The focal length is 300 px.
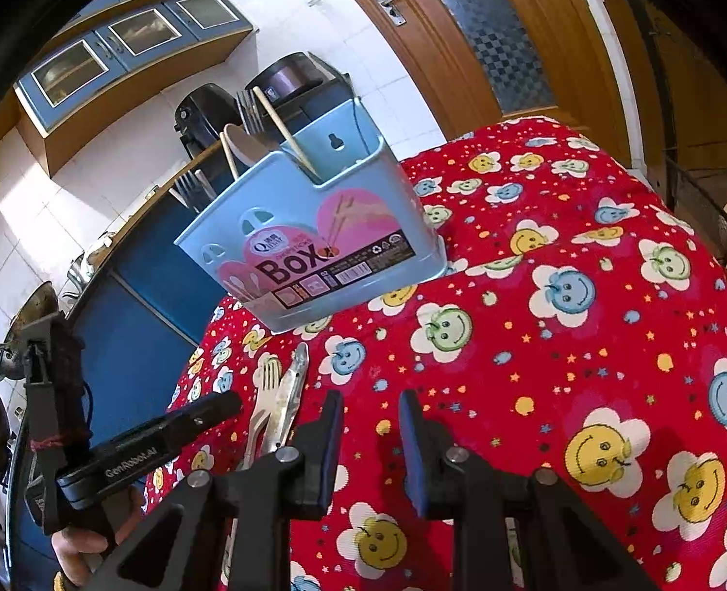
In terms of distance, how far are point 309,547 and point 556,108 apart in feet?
4.747

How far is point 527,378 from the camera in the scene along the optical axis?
0.122 meters

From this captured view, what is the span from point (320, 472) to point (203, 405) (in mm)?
140

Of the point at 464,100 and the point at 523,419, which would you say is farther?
the point at 464,100

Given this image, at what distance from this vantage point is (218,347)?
36.5 centimetres

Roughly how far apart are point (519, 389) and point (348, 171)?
15.2 centimetres

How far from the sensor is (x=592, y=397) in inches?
3.73

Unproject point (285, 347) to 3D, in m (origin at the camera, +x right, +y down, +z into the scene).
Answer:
(-0.064, 0.042, 0.238)

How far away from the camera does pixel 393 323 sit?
194 mm

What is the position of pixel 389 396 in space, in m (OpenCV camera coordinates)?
(0.015, 0.058, 0.164)

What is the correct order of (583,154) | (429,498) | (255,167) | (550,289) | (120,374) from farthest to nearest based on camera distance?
(120,374) → (583,154) → (255,167) → (550,289) → (429,498)

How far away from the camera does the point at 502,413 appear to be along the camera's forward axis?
0.385 ft

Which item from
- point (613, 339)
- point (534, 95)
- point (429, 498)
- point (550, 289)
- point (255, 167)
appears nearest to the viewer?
point (429, 498)

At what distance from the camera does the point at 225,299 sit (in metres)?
0.473

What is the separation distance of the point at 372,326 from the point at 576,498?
0.546 feet

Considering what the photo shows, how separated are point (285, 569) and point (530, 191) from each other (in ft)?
0.941

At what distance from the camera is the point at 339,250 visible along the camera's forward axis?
0.685 ft

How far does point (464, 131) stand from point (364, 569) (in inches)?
56.36

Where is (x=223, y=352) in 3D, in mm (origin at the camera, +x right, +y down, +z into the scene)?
(-165, 64, 319)

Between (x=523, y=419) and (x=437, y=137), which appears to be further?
(x=437, y=137)

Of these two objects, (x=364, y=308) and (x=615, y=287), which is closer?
(x=615, y=287)

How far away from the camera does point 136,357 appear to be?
511 millimetres

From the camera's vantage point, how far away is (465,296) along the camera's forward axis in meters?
0.170
